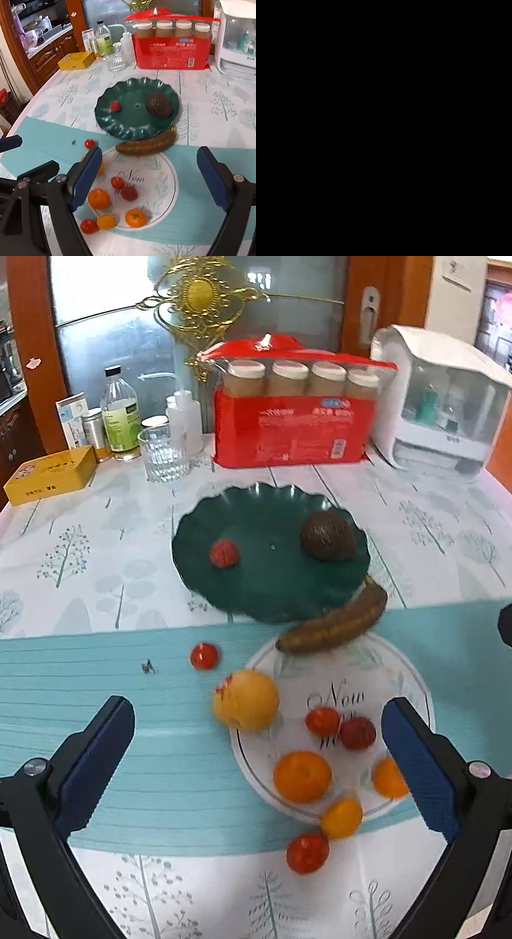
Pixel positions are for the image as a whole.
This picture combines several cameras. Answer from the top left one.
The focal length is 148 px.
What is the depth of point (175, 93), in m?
0.428
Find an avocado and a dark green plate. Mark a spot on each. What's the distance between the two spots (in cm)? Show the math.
Avocado: pixel (158, 105), depth ~ 36.6 cm
Dark green plate: pixel (124, 125), depth ~ 38.6 cm
Gap across the image ~ 10.3 cm
Depth gap = 38.6 - 36.6 = 2.0 cm
Distance = sqrt(gap across the image**2 + depth gap**2) = sqrt(10.3**2 + 2.0**2) = 10.5 cm
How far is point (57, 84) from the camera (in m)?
0.576
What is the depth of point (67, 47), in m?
1.573
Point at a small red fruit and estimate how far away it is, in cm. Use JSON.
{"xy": [115, 106], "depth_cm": 40.8}
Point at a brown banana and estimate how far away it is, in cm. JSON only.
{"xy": [146, 144], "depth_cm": 31.0}
